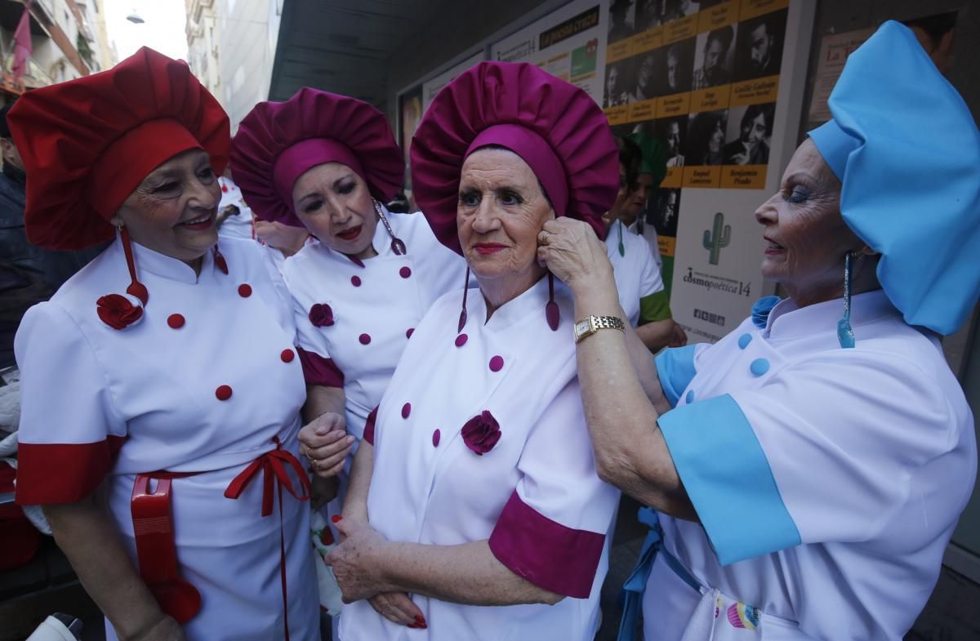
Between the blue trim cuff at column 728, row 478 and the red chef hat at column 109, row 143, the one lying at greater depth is the red chef hat.
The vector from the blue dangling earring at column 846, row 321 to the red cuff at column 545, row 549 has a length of 18.4in.
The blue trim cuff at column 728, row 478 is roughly 3.9in across.
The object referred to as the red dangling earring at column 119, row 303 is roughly 6.1in long.
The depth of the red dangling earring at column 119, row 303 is 37.7in.
